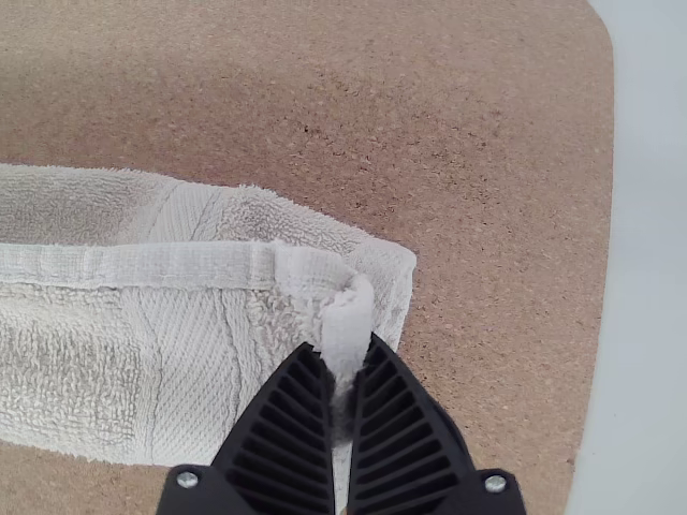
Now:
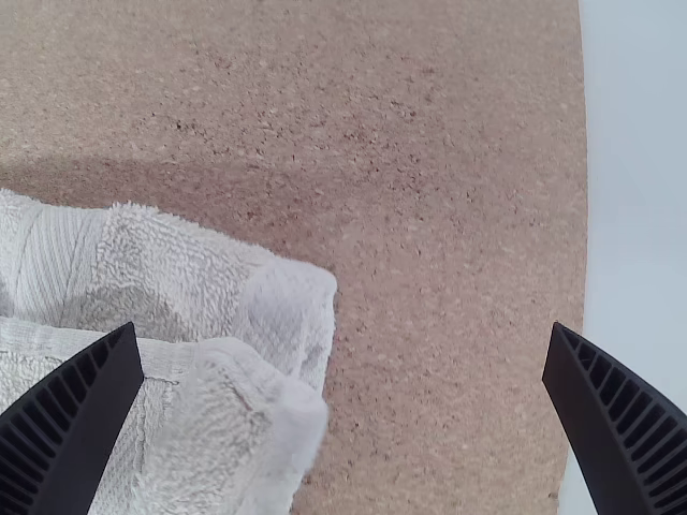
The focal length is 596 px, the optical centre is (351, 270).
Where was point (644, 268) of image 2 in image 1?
[651, 284]
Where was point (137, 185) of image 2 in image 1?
[270, 170]
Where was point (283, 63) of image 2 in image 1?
[388, 94]
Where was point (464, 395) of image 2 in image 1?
[507, 364]
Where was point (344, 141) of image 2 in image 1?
[431, 158]
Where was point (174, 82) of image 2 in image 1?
[302, 95]
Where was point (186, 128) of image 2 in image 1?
[311, 132]
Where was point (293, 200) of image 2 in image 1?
[391, 197]
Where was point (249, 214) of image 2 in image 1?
[357, 204]
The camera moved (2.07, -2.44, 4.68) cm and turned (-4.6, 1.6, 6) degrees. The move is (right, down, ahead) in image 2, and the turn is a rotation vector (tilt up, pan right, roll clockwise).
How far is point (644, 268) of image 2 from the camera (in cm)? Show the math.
Match in image 1: (651, 284)
Lens distortion: too large to triangulate
Depth by eye ≈ 17.7 cm
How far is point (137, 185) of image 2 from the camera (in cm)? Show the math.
Match in image 1: (270, 170)
Lens distortion: too large to triangulate
Depth by eye ≈ 15.8 cm
